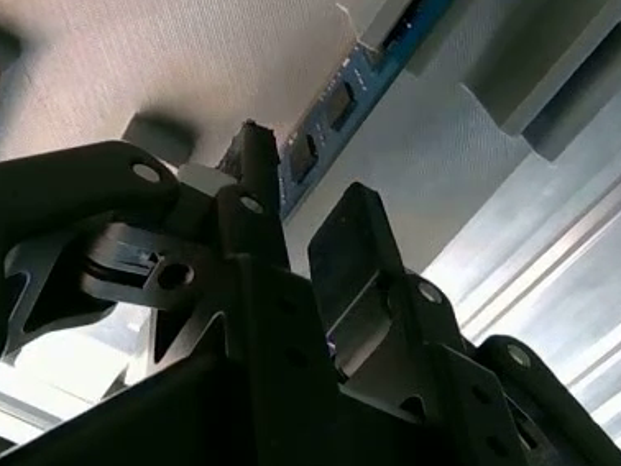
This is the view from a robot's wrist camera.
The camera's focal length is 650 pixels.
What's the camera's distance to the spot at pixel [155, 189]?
The camera is 11.2 centimetres from the spot at pixel [155, 189].
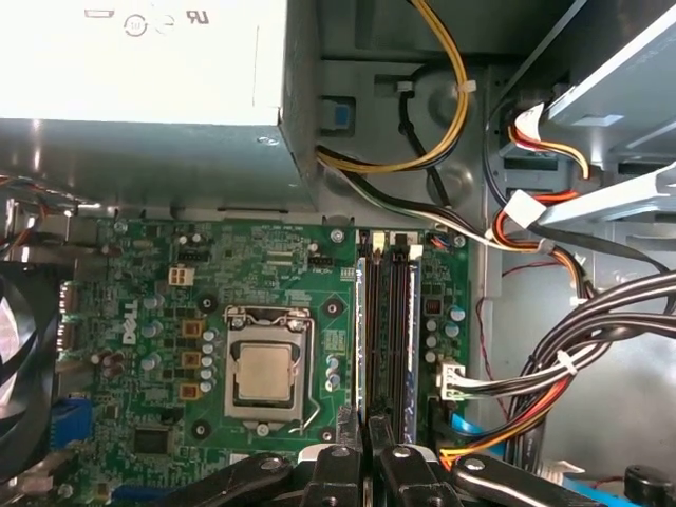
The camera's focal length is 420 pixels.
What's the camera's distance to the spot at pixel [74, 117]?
The camera is 11.4 centimetres from the spot at pixel [74, 117].
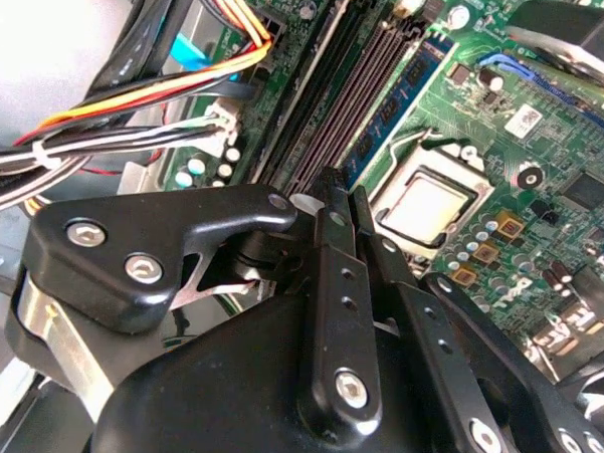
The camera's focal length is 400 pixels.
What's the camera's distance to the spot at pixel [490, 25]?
The camera is 15.3 centimetres from the spot at pixel [490, 25].
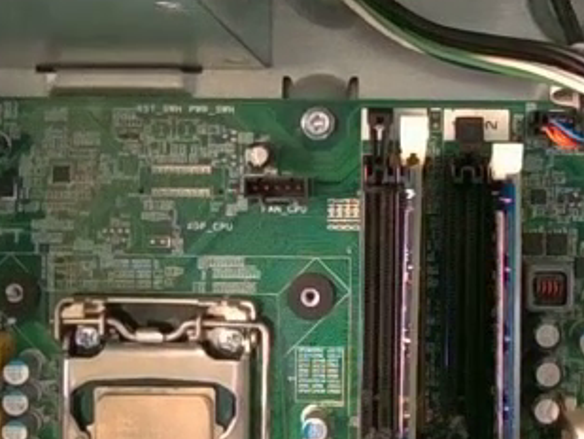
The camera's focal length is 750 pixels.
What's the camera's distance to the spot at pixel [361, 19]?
The camera is 19.4 centimetres from the spot at pixel [361, 19].
